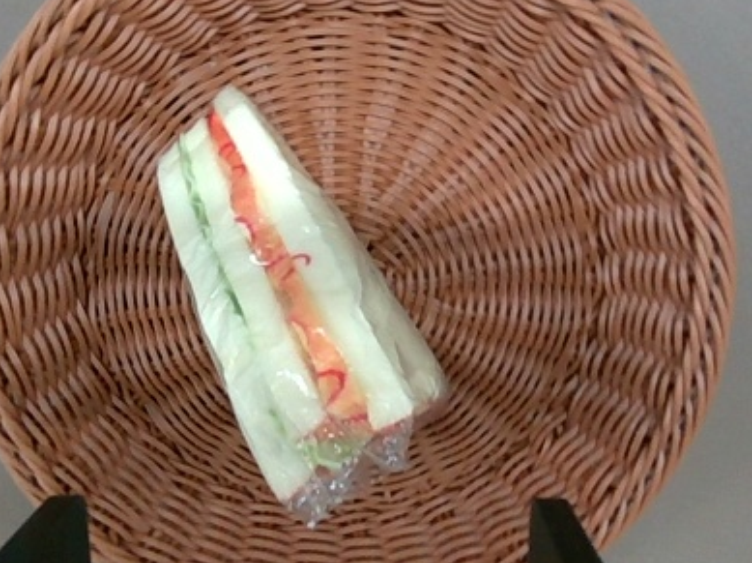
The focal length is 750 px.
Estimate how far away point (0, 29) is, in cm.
30.7
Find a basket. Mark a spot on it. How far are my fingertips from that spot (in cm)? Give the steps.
Where the fingertips would meet: pixel (315, 509), depth ≈ 16.3 cm
Basket: pixel (559, 84), depth ≈ 28.9 cm
Ahead = object depth - fingertip depth = 28.9 - 16.3 = 12.6 cm
Right of the fingertips ≈ 8.5 cm
Down from the fingertips ≈ -12.4 cm
Total distance = √(ahead² + right² + down²) = √(12.6² + 8.5² + (-12.4)²) = 19.6 cm
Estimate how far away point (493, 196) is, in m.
0.31
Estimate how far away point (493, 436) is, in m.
0.33
